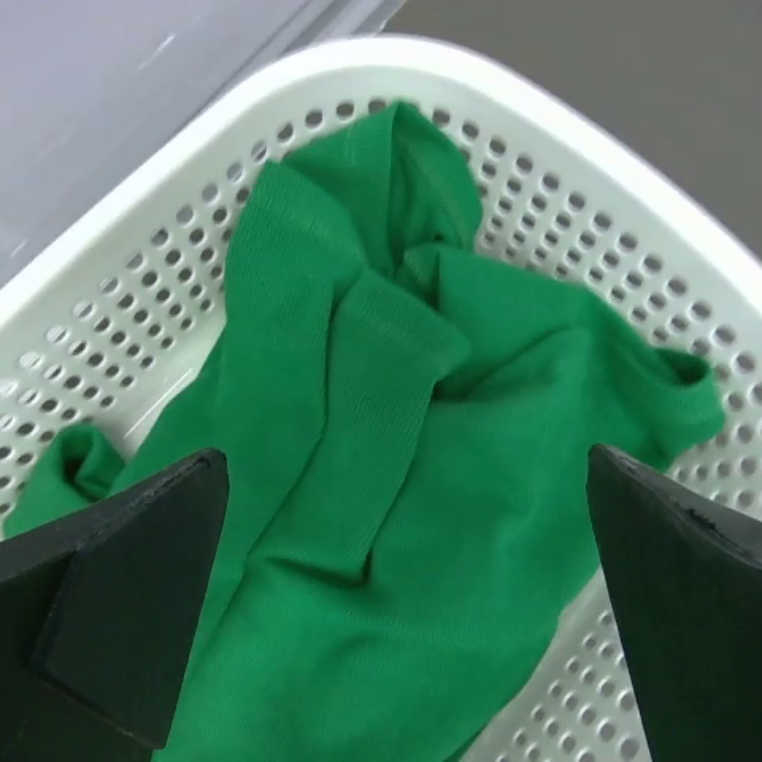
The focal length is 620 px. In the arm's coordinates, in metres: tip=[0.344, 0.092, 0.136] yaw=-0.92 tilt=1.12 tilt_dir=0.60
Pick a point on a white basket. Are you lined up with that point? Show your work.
White basket: at (108, 324)
Spot straight below the gripper: (388, 486)
Gap right in the image ≈ -0.104 m
Gap up in the image ≈ 0.059 m
Image right, in the arm's axes = (cos(yaw), sin(yaw)) = (cos(-0.92), sin(-0.92)) = (0.606, -0.796)
Image up, in the arm's axes = (-sin(yaw), cos(yaw)) = (0.796, 0.606)
Move = gap right × image right + gap up × image up = -0.104 × (0.606, -0.796) + 0.059 × (0.796, 0.606) = (-0.016, 0.119) m
Target = tip + move = (0.344, 0.092) + (-0.016, 0.119) = (0.328, 0.211) m
Length of the move = √((-0.016)² + 0.119²) = 0.120 m
Lined up (within 0.02 m)? 0.120 ≥ 0.02, so no
